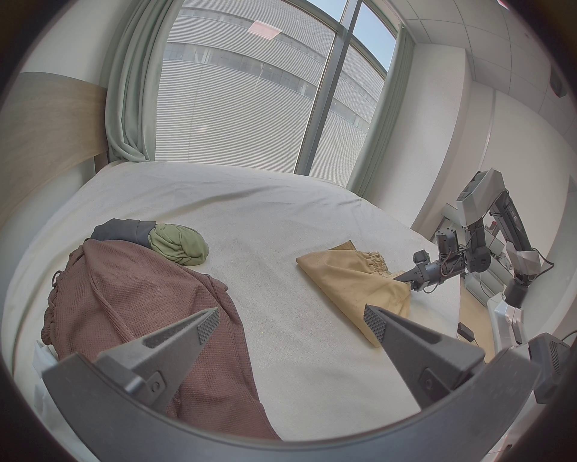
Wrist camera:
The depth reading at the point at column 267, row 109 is 108.5 centimeters.
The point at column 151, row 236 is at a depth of 23.4 centimeters.
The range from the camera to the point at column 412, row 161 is 150.1 centimeters.
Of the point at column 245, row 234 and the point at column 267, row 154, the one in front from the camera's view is the point at column 245, row 234.
